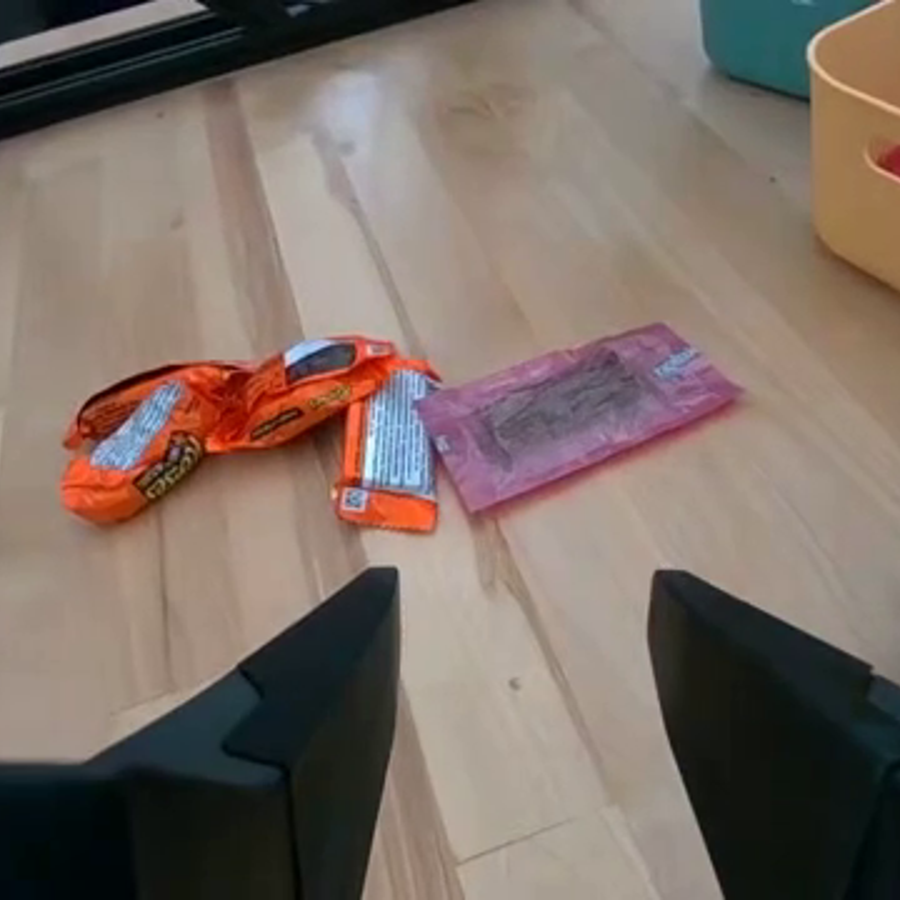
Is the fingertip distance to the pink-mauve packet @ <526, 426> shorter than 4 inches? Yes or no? no
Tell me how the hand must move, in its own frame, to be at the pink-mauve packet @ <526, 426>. 0.7 inches right, 1.7 inches down, 7.8 inches forward
